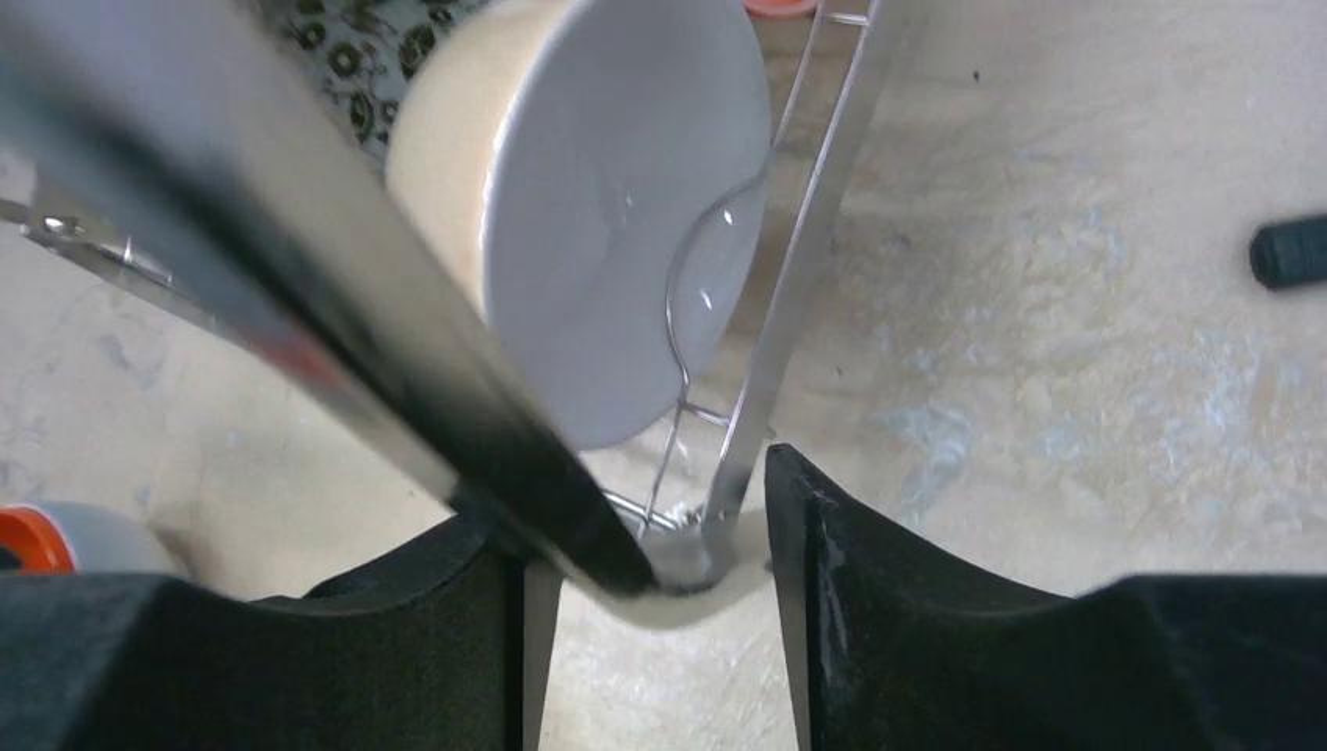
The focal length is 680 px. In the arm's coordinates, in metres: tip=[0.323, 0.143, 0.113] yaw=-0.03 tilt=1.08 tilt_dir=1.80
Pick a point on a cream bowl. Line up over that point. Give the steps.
Cream bowl: pixel (595, 204)
Where the gripper would land: (668, 456)
Gap right in the picture ≈ -0.005 m
Gap up in the picture ≈ 0.050 m
Picture right, in the arm's axes = (cos(yaw), sin(yaw)) = (cos(-0.03), sin(-0.03)) = (1.000, -0.030)
Picture up, in the arm's axes = (-sin(yaw), cos(yaw)) = (0.030, 1.000)
Move = gap right × picture right + gap up × picture up = -0.005 × (1.000, -0.030) + 0.050 × (0.030, 1.000) = (-0.004, 0.050) m
New position = tip + move = (0.323, 0.143) + (-0.004, 0.050) = (0.319, 0.193) m
Length of the move = √((-0.004)² + 0.050²) = 0.050 m
Already lined up (within 0.02 m)? 0.050 ≥ 0.02, so no
